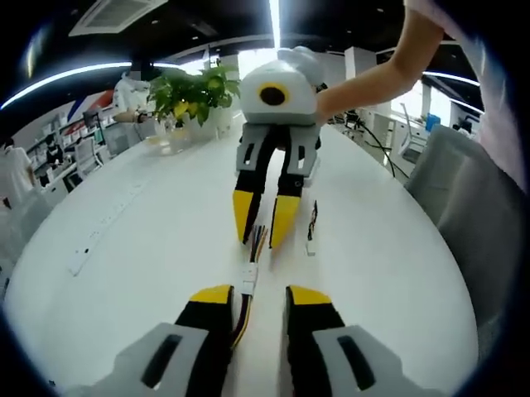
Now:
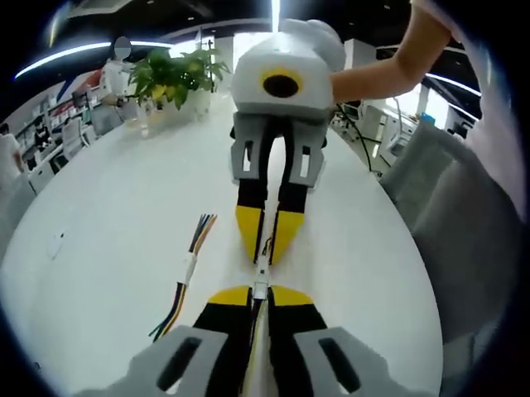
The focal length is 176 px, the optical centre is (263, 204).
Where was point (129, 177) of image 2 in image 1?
[160, 192]
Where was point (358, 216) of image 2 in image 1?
[391, 217]
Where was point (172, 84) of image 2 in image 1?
[194, 101]
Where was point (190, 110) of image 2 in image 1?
[212, 127]
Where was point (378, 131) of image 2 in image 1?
[387, 137]
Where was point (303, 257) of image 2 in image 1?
[354, 257]
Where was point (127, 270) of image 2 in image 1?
[174, 284]
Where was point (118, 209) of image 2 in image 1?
[152, 223]
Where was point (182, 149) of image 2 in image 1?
[212, 164]
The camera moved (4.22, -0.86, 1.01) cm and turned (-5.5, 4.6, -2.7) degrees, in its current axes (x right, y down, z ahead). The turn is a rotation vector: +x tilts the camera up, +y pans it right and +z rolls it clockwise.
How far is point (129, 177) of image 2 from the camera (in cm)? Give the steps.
Same point in image 1: (160, 192)
Lens distortion: too large to triangulate
Estimated depth ≈ 27.8 cm
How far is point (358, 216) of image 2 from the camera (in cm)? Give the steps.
Same point in image 1: (391, 217)
Lens distortion: too large to triangulate
Estimated depth ≈ 21.7 cm
